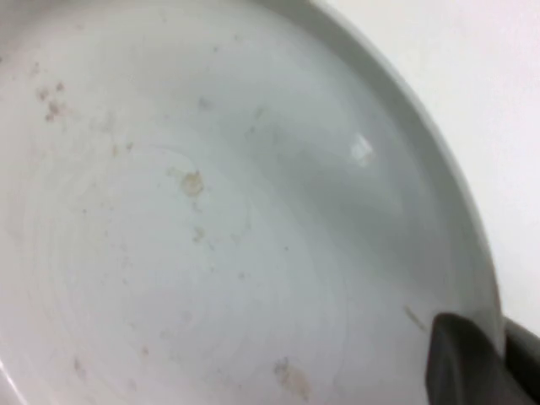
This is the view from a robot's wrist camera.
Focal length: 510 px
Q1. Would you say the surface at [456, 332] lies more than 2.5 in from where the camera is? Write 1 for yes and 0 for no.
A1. 1

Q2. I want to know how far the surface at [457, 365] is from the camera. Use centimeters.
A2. approx. 9.1 cm

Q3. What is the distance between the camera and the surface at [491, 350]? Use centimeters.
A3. approx. 9.5 cm

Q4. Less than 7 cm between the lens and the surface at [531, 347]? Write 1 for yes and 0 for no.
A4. 0

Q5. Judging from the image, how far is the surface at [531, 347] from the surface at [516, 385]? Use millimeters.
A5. approx. 14 mm

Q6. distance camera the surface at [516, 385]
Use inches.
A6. approx. 3.3 in

